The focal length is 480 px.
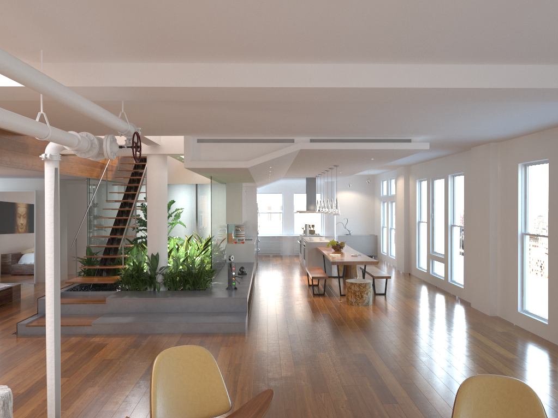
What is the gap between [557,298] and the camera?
602cm

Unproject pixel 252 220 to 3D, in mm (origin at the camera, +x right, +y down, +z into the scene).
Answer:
(-768, 341, 14045)

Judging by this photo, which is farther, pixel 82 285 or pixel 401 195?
pixel 401 195

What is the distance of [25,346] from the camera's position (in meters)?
6.00

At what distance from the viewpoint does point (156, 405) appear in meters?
3.17

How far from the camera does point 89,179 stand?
30.7ft

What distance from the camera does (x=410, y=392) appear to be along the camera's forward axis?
4529mm

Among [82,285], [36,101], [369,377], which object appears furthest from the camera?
[82,285]

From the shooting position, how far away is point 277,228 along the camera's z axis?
16.8m

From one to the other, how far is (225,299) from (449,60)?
16.0ft

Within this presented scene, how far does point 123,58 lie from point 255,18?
122 cm

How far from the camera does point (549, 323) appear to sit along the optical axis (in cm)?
618

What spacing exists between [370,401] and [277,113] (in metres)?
2.92

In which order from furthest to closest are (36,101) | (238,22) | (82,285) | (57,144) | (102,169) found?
(102,169) > (82,285) > (36,101) > (57,144) > (238,22)

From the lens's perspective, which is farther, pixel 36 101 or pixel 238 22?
pixel 36 101

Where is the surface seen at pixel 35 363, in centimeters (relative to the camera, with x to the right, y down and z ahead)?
(-271, 171, 538)

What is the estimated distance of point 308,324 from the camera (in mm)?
7050

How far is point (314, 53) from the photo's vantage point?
10.9 ft

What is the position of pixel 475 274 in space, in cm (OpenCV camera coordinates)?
(328, 109, 807)

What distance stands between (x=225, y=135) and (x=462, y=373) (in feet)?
13.5

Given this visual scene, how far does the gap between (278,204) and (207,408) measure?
44.5 ft

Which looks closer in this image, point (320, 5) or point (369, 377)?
point (320, 5)

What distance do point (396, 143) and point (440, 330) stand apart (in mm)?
2665
